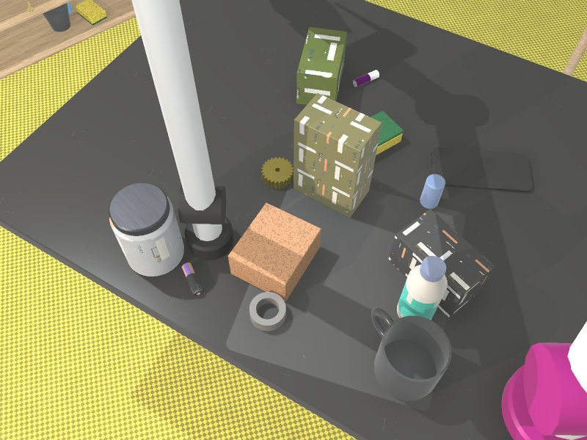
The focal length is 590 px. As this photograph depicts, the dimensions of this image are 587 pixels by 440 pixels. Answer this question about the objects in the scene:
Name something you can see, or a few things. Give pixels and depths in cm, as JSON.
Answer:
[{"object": "box", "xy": [447, 247], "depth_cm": 79.9}]

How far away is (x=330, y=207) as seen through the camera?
3.019 ft

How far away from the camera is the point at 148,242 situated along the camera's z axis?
772 mm

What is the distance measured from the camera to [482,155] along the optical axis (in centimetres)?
97.3

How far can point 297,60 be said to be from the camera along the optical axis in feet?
3.63

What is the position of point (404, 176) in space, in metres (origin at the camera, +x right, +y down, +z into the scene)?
(0.181, -0.071, 0.958)

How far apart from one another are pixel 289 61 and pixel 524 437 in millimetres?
745

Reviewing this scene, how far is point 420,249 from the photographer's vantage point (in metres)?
0.80

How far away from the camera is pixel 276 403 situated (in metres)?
1.39

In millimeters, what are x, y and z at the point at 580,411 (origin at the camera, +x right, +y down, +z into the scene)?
(298, 199, 611)

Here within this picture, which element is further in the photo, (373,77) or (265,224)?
(373,77)

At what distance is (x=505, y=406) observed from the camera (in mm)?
738

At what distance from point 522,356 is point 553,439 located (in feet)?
0.40

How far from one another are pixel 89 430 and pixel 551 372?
1.09 m

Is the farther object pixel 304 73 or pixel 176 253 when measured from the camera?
pixel 304 73

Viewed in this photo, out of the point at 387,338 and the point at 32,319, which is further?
the point at 32,319

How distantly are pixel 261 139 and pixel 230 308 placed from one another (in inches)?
12.36

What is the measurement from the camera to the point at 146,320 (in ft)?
4.94
